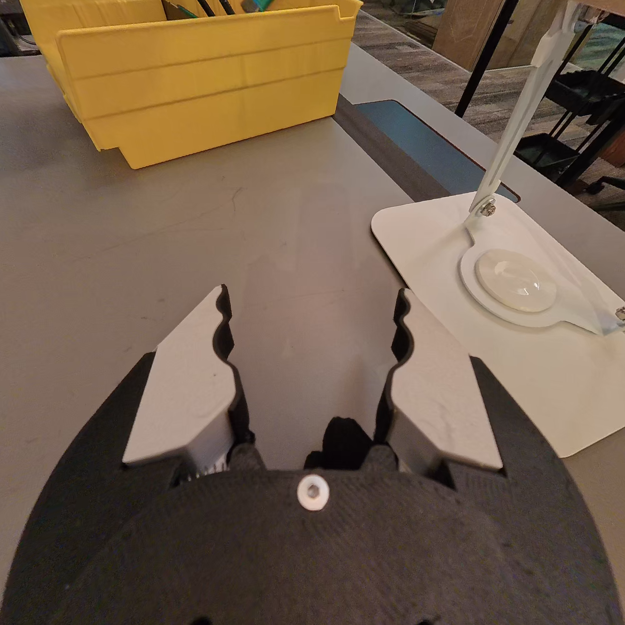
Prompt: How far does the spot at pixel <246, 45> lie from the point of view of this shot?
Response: 24.9 cm

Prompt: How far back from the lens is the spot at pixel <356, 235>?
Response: 24.3 cm

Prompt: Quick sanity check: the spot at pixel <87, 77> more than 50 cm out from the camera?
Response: no

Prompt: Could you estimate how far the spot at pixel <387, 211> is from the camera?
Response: 25.7 cm

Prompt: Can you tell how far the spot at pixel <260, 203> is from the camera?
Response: 25.7 cm

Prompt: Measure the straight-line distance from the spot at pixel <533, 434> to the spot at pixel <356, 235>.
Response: 20.6 cm

